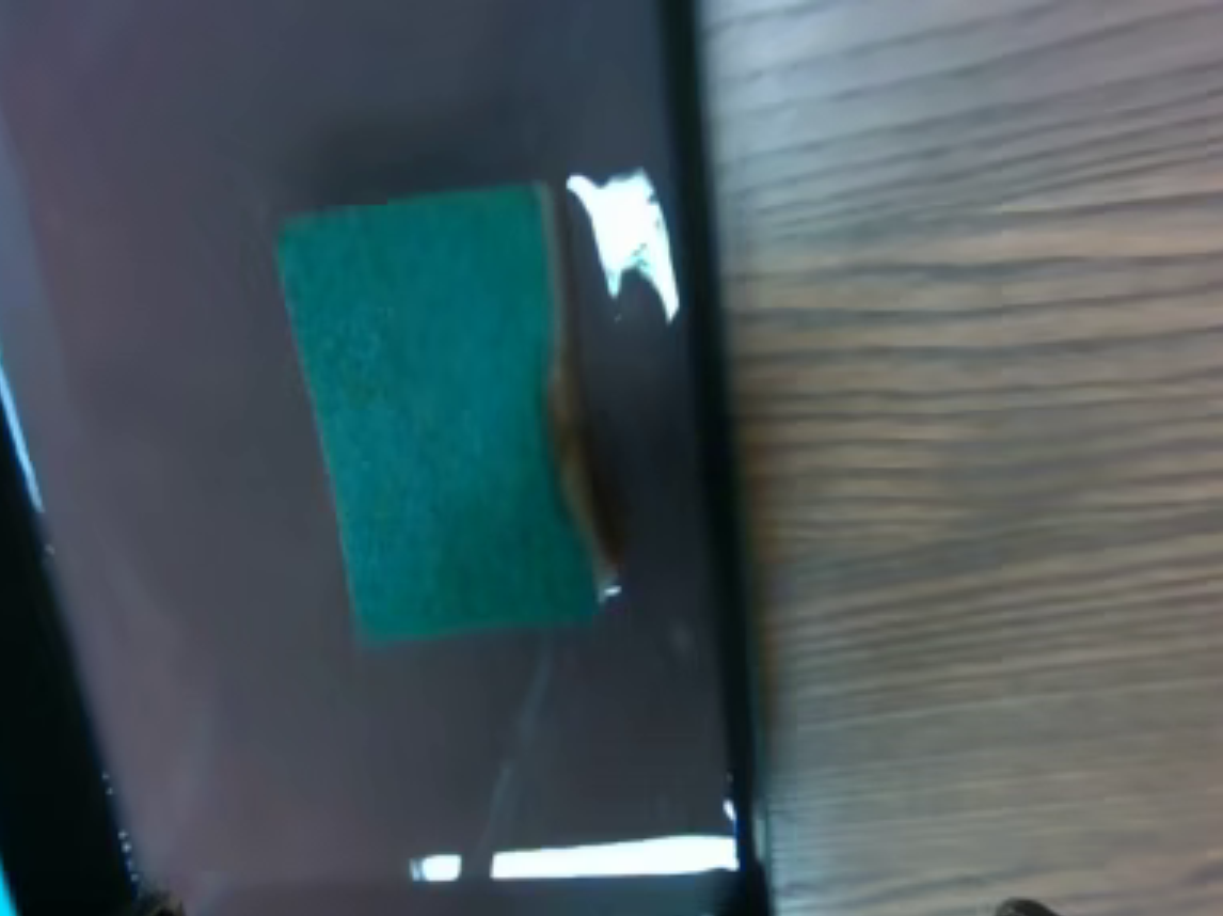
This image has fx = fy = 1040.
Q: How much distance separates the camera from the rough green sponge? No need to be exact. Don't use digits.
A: Twenty-one centimetres
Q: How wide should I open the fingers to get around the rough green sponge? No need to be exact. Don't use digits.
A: Five centimetres
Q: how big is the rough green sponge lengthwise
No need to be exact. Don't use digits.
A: Nine centimetres
